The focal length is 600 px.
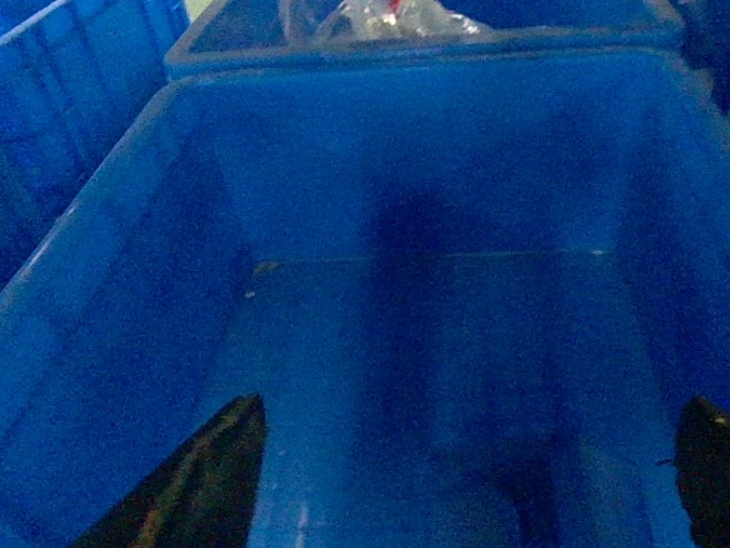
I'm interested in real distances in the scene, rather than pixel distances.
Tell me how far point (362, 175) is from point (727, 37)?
0.349 meters

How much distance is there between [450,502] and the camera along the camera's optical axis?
0.328m

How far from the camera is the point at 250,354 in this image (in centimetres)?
43.1

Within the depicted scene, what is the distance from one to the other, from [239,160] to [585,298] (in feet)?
0.881

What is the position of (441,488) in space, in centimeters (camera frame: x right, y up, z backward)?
(4.4, -12.2, -33.5)

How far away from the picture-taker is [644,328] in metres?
0.383

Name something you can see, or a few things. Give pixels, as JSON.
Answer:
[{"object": "crumpled clear plastic bag", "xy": [360, 6]}]

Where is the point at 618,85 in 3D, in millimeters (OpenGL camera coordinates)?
(159, 119, -366)

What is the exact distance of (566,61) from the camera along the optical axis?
36.9 centimetres

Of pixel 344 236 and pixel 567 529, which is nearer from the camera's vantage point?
pixel 567 529

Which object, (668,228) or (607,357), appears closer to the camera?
(668,228)

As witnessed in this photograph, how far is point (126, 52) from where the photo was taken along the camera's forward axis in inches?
27.03

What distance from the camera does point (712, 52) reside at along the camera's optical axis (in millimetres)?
533

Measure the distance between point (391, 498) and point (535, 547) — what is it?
8.3 cm

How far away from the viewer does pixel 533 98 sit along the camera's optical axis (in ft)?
1.258

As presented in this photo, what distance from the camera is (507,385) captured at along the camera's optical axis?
0.383m

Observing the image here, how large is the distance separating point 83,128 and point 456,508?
1.658ft

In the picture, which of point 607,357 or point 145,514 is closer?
point 145,514
